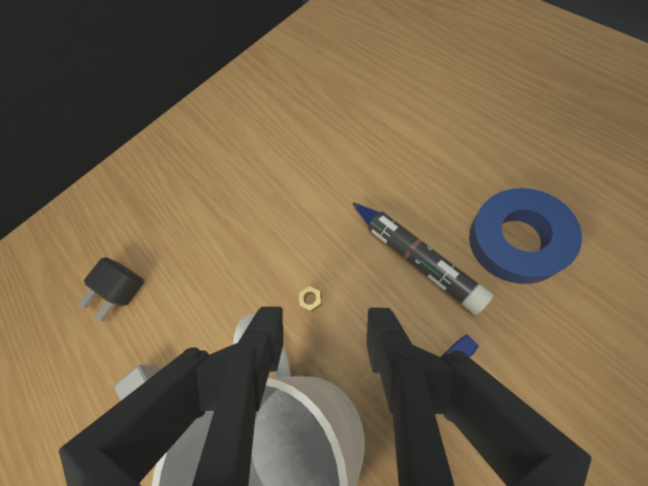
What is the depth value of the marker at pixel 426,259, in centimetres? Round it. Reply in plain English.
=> In this image, the depth of the marker at pixel 426,259 is roughly 24 centimetres.
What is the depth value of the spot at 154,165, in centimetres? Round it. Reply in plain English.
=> In this image, the depth of the spot at 154,165 is roughly 34 centimetres.
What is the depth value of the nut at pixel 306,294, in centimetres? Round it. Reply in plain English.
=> In this image, the depth of the nut at pixel 306,294 is roughly 25 centimetres.
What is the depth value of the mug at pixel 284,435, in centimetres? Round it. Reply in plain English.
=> In this image, the depth of the mug at pixel 284,435 is roughly 22 centimetres.
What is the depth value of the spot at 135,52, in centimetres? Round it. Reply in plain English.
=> In this image, the depth of the spot at 135,52 is roughly 52 centimetres.
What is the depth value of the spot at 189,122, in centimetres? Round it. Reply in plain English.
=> In this image, the depth of the spot at 189,122 is roughly 35 centimetres.
